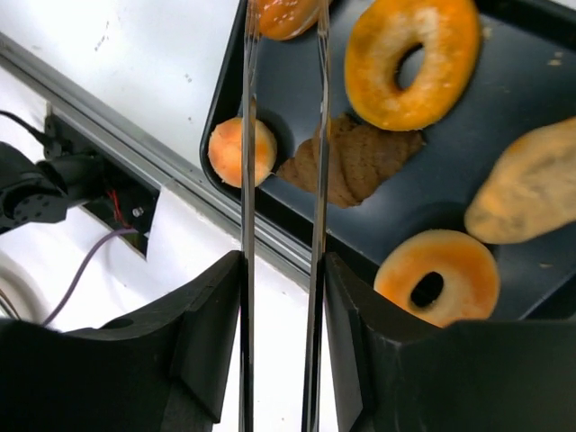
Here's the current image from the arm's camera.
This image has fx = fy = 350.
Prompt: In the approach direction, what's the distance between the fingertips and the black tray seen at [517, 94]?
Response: Around 13.5 centimeters.

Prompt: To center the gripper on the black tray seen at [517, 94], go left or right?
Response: Right.

